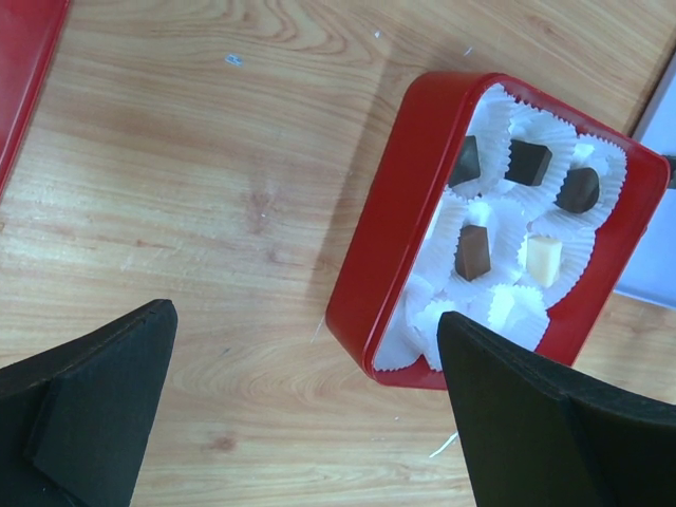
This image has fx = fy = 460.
Input: How far from the camera would you say the spot at column 369, row 297 is (centimetres)? Roughly is fine.
Output: 27 cm
Input: How far from the camera would you say the spot at column 224, row 243 is (centimetres)? Roughly is fine.
Output: 26 cm
Input: How far from the camera would you say the spot at column 608, row 330 is (centimetres)? Roughly is fine.
Output: 46 cm
Input: How far from the camera would you say the spot at column 457, row 397 is (centimetres)? Roughly is fine.
Output: 13 cm
Input: How far from the camera would you say the spot at column 133, row 86 is (centimetres)? Roughly is fine.
Output: 21 cm
Input: How far from the camera would you say the spot at column 593, row 167 is (centimetres)? Roughly is fine.
Output: 34 cm
Input: distance from the spot at column 133, row 86 to the spot at column 209, row 117 (centimetres)? Roughly is fine.
Output: 4 cm
Input: The spot at column 209, row 117 is less than 30 cm from camera, true?
Output: yep
